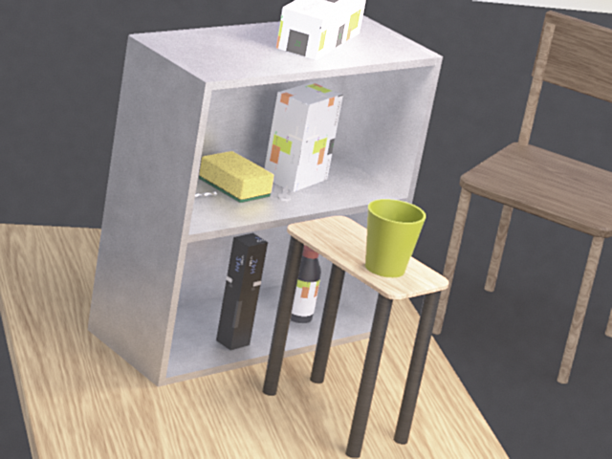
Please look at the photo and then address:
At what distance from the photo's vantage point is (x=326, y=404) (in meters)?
3.14

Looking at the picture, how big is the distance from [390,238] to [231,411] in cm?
41.3

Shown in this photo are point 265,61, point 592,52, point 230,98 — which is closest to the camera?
point 265,61

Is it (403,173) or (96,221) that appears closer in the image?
(403,173)

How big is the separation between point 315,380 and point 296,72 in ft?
1.76

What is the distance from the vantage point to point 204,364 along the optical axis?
316.3 cm

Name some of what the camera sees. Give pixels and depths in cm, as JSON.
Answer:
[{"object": "box", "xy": [302, 136], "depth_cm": 318.9}]

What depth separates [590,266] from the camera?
495.3 cm

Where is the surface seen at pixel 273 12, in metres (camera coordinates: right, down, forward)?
(-0.132, -0.868, 7.651)

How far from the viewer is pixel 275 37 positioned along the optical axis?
3.14 metres

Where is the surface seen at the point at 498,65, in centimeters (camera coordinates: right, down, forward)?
(76.0, -64.7, 752.5)

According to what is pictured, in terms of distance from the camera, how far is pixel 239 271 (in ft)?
10.41

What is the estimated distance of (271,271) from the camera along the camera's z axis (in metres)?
3.46

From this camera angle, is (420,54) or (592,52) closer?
(420,54)

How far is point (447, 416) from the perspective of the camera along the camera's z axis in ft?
10.41

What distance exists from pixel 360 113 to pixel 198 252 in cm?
37.6

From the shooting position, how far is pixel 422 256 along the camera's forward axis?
569.6cm

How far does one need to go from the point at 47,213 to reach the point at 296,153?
2430mm
